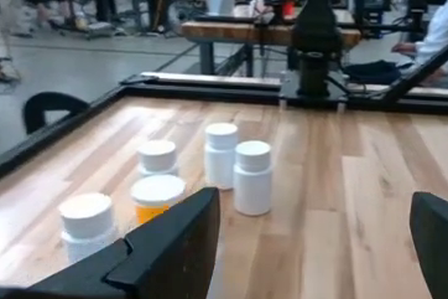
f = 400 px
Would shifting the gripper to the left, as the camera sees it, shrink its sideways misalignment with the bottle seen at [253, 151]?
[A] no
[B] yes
[B] yes
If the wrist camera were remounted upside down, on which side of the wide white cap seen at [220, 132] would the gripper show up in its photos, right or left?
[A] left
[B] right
[A] left
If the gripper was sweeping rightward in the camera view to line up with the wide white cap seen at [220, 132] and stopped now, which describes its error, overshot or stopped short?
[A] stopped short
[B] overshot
[B] overshot
